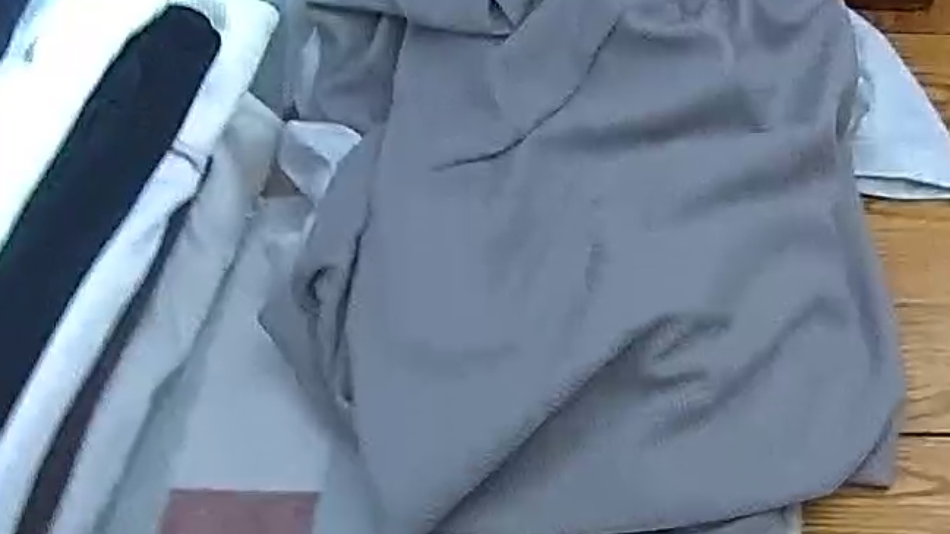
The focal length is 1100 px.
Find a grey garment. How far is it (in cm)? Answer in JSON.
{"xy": [584, 299], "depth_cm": 39.5}
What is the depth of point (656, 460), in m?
0.39
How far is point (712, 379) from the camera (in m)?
0.39
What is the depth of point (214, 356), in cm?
49.0
